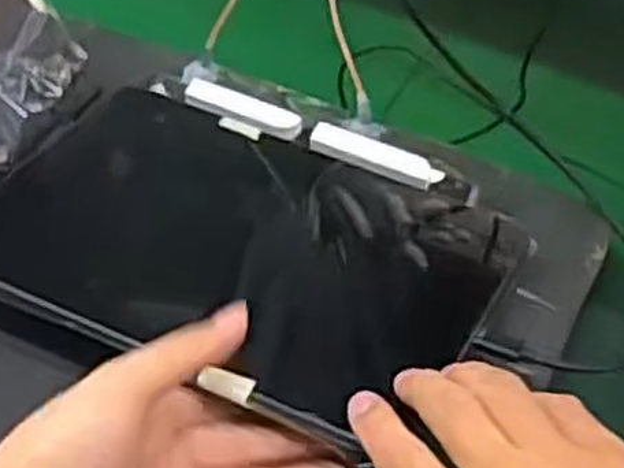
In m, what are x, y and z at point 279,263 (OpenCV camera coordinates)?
(-0.015, 0.014, 0.498)

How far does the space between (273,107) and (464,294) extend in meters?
0.180

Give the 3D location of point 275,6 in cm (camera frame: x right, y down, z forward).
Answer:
(-2.5, -16.0, 72.2)

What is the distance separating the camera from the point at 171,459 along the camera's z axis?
0.444 meters

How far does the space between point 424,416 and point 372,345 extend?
0.066 meters

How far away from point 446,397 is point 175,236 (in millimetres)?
179

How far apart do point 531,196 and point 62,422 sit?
29.4 centimetres

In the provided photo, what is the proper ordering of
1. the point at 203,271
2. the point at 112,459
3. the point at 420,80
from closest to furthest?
the point at 112,459, the point at 203,271, the point at 420,80

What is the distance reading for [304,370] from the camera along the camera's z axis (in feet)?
1.478

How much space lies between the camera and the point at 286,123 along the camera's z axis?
1.919 feet

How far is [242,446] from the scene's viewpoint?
453mm

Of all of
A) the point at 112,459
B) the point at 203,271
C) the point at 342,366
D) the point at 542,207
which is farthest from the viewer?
the point at 542,207

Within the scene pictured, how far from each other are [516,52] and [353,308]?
1.407 ft

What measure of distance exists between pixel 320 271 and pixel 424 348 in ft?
0.221

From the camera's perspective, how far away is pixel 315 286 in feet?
1.594

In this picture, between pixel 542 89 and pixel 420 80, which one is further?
pixel 542 89

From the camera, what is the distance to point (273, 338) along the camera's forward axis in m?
0.464

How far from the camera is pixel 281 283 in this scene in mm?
488

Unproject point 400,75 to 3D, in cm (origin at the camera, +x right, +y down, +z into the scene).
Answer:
(5.7, -10.3, 66.3)

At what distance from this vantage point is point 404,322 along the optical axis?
1.539ft

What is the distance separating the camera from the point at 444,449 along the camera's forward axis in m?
0.386

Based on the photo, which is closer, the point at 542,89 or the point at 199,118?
the point at 199,118

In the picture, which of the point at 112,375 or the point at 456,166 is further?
the point at 456,166
